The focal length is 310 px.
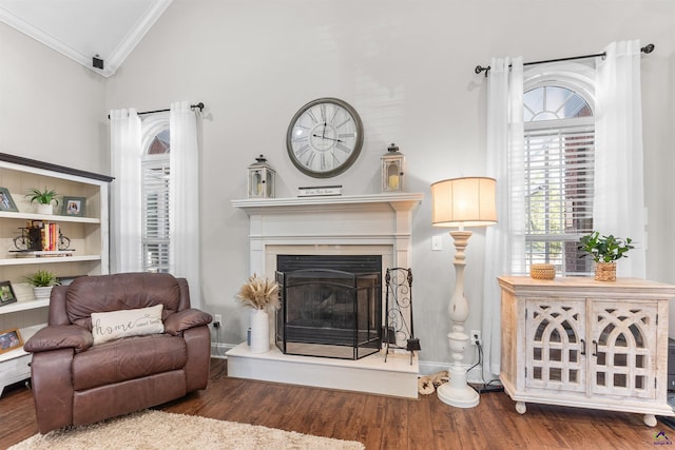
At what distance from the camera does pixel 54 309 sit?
7.81ft

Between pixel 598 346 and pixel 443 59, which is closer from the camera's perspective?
pixel 598 346

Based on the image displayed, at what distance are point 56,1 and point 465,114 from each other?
3.91 m

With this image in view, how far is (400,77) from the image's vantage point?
282 centimetres

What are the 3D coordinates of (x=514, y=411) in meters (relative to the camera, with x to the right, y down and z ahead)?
(1.25, 1.32, 2.22)

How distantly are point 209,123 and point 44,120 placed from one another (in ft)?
5.10

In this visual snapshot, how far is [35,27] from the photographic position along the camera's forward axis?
2955 millimetres

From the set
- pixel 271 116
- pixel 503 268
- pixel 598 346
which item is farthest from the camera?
pixel 271 116

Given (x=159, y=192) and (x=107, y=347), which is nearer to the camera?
(x=107, y=347)

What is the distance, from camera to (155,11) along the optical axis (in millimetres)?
3365

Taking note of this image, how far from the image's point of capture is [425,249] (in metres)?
2.77

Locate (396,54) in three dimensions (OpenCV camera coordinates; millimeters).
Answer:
(528, -1540, 2832)

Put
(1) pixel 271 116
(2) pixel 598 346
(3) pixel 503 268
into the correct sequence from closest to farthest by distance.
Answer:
(2) pixel 598 346 → (3) pixel 503 268 → (1) pixel 271 116

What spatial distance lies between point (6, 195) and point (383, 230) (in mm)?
3220

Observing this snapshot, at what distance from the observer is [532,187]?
2633mm

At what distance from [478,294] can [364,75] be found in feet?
7.23

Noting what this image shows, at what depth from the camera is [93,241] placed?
3393 millimetres

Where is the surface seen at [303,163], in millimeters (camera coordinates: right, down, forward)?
(-329, -587, 3016)

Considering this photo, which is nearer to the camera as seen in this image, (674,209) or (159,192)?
(674,209)

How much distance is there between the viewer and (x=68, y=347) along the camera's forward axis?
1959mm

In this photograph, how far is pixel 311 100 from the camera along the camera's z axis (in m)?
3.02

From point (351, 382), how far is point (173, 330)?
1423 millimetres

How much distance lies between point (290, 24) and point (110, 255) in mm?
3125
